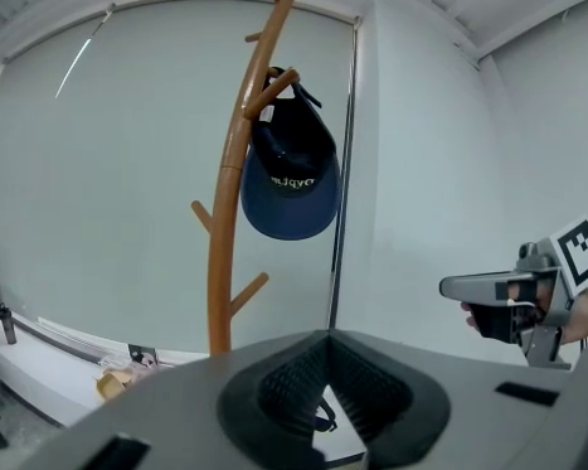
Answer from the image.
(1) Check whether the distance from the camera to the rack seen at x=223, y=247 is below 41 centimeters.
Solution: Yes
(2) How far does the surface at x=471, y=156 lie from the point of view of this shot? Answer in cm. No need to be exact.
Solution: 58
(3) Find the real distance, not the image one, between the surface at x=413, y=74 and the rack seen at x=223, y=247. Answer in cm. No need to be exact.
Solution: 94
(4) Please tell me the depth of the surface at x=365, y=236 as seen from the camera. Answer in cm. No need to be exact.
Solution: 64
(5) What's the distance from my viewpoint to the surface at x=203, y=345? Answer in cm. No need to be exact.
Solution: 72
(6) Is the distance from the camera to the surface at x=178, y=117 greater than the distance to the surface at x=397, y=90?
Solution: Yes
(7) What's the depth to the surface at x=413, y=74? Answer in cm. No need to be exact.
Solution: 55
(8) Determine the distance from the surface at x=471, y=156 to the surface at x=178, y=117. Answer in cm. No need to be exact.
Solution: 126
